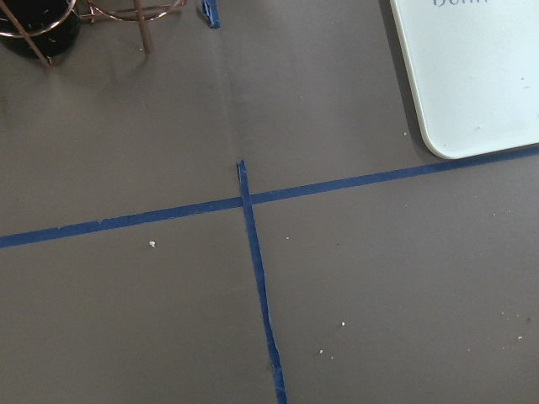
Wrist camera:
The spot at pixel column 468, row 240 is 0.0 inches above the table.
